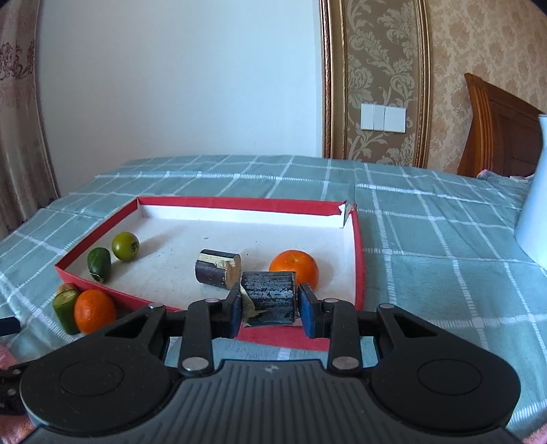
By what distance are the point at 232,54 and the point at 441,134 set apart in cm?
84.9

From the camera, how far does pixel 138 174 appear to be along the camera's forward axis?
0.580 m

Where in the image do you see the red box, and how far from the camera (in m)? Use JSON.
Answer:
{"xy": [239, 203], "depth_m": 0.335}

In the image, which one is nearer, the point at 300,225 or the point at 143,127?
the point at 300,225

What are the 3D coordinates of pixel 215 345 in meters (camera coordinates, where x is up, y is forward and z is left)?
(-0.091, 0.180, 0.043)

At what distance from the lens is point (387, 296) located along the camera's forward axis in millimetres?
217

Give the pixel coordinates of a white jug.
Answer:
(533,222)

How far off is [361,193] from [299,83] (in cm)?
56.9

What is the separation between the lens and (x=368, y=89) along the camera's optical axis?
2.306ft

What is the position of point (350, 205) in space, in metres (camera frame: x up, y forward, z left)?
(0.028, 0.303, -0.097)

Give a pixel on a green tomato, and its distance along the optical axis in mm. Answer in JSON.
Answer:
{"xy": [125, 246], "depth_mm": 259}

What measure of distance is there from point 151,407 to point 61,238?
445 millimetres

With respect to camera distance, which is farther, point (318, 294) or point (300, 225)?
point (300, 225)

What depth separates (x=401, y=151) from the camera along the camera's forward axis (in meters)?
0.805

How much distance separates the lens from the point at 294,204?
32.1cm

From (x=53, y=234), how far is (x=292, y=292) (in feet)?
1.513

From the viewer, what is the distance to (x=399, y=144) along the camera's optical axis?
793 millimetres

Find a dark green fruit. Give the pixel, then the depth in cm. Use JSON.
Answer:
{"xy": [99, 262], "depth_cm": 23.1}

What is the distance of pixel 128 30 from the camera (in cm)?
63.5

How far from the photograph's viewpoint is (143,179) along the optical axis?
0.548 m

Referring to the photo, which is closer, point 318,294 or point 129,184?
point 318,294
